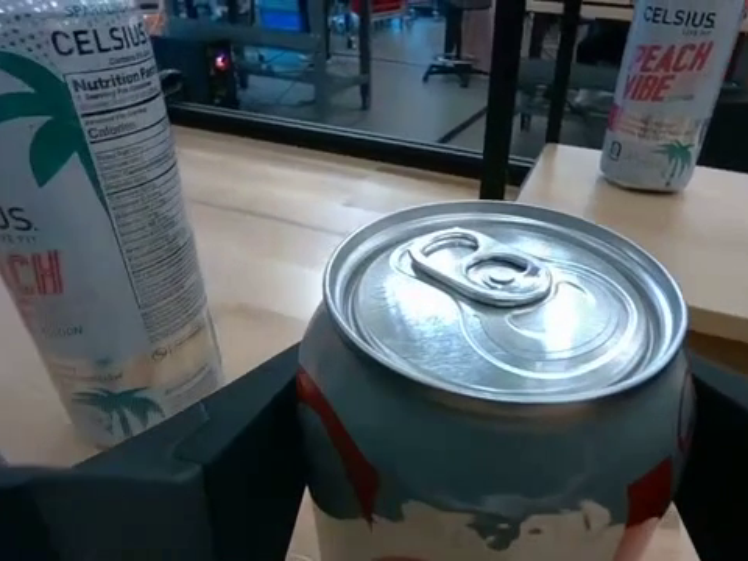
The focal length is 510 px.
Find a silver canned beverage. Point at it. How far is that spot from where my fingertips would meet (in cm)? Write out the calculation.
Where the fingertips would meet: pixel (493, 364), depth: about 10.9 cm
Silver canned beverage: pixel (496, 384), depth: about 6.4 cm
Ahead = object depth - fingertip depth = 6.4 - 10.9 = -4.5 cm
Right of the fingertips: about -0.4 cm
Down from the fingertips: about -0.5 cm
Straight-line distance = sqrt(ahead^2 + right^2 + down^2) = sqrt((-4.5)^2 + (-0.4)^2 + (-0.5)^2) = 4.5 cm
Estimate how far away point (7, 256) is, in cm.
14.2
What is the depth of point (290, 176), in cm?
42.6
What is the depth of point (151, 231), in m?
0.156
